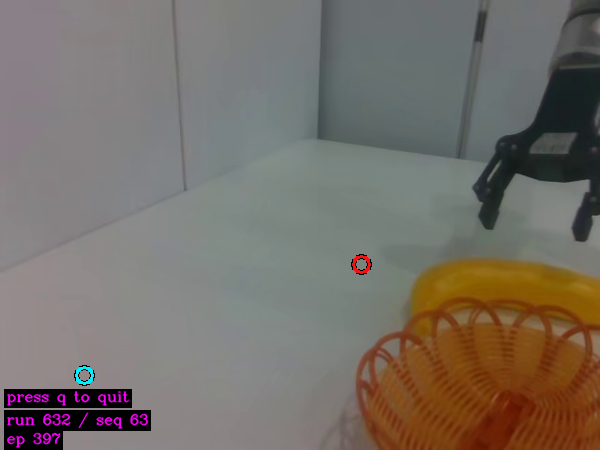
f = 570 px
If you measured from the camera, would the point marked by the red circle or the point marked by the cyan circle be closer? point marked by the cyan circle
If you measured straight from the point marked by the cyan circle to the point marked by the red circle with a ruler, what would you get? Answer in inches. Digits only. 9.9
